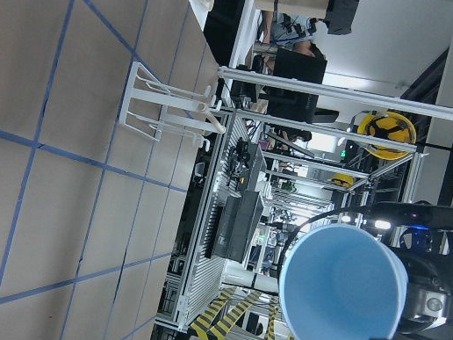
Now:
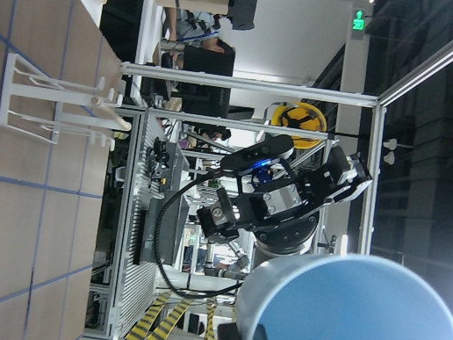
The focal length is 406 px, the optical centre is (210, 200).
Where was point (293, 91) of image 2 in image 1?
[385, 102]
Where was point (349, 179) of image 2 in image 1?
moved
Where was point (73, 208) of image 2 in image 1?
[163, 199]
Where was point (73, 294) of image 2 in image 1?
[153, 277]
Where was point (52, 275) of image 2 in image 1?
[140, 257]
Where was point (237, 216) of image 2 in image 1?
moved
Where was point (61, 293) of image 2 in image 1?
[145, 275]
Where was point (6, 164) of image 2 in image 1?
[119, 157]
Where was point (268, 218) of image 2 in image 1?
moved
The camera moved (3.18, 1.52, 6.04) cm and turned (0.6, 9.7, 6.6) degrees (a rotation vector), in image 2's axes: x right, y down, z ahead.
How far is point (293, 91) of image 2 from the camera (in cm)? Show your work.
In image 1: (385, 102)
Lens distortion: small
Without the rotation = (385, 102) rotated by (-0.6, -9.7, -6.6) degrees = (297, 97)
Shift in y = 97 - 91 = 6 px, too small to triangulate
Estimated depth: about 141.1 cm
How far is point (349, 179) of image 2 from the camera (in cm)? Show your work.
In image 1: it moved, so can't triangulate
Estimated depth: about 38.5 cm
